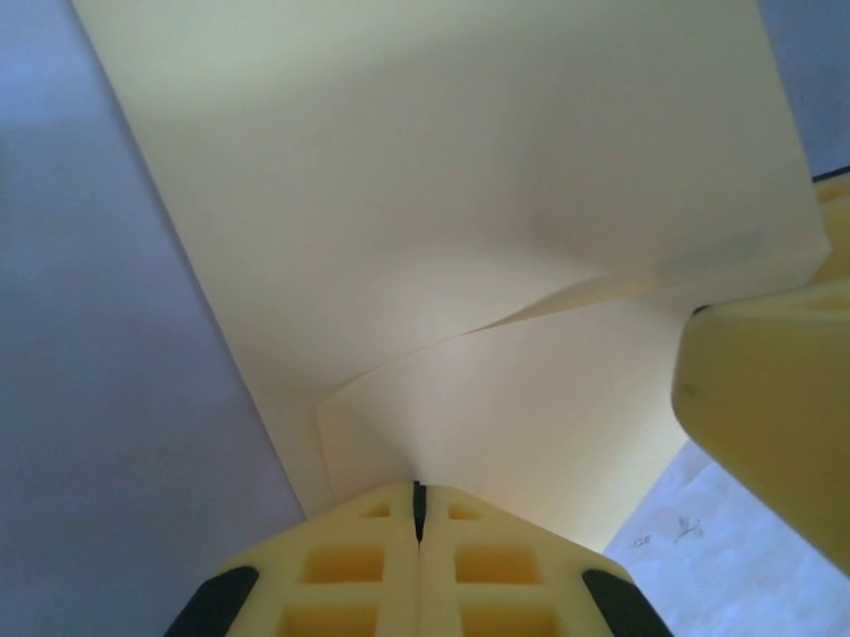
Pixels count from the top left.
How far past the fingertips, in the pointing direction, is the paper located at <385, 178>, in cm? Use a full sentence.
In the gripper's forward direction, the gap from the tips to the paper located at <385, 178> measures 1.0 cm.
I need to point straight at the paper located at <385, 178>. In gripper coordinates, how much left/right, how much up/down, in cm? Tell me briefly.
Move 0.5 cm to the left and 5.7 cm up.
